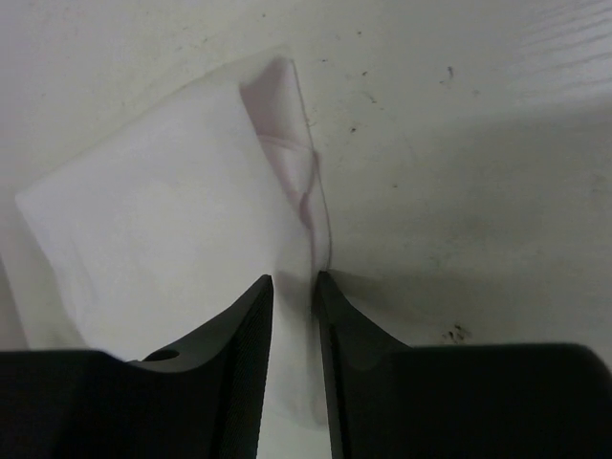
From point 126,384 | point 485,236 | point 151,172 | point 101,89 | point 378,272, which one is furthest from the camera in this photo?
point 101,89

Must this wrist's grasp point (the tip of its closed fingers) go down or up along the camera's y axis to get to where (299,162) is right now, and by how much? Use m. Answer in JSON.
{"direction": "up", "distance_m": 0.046}

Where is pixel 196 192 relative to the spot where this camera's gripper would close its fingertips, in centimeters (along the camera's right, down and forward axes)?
(-4.9, -3.9, 3.3)

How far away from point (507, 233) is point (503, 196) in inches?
0.41

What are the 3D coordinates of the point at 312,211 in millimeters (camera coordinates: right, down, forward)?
(2, -8, 146)

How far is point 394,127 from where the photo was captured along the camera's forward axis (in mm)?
117

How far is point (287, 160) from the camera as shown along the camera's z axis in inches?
5.69

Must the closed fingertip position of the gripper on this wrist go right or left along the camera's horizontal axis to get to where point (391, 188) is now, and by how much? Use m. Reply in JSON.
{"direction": "right", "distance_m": 0.032}

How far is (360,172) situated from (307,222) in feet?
0.102

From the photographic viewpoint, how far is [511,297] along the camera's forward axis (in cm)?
10.7

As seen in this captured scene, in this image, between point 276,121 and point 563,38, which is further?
point 276,121

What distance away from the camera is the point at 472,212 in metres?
0.108

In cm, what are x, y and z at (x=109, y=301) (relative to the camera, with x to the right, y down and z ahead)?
(-15.3, 5.3, 28.8)

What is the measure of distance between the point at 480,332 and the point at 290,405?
0.105 metres

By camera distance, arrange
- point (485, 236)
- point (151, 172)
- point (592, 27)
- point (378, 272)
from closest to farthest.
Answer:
point (592, 27), point (485, 236), point (378, 272), point (151, 172)

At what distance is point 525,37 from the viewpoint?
0.090 meters

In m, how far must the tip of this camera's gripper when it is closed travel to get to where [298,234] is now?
0.019

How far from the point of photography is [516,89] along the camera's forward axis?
3.69 inches

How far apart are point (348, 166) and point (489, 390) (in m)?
0.107

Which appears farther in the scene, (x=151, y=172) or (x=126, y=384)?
(x=151, y=172)

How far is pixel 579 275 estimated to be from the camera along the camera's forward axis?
95 millimetres

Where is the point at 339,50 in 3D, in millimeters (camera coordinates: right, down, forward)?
(11, -60, 123)

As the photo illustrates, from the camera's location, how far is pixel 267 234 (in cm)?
15.9

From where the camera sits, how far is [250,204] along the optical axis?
160mm

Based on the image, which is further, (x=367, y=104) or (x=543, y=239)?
(x=367, y=104)

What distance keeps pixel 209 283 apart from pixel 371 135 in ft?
0.383

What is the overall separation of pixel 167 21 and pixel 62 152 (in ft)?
0.626
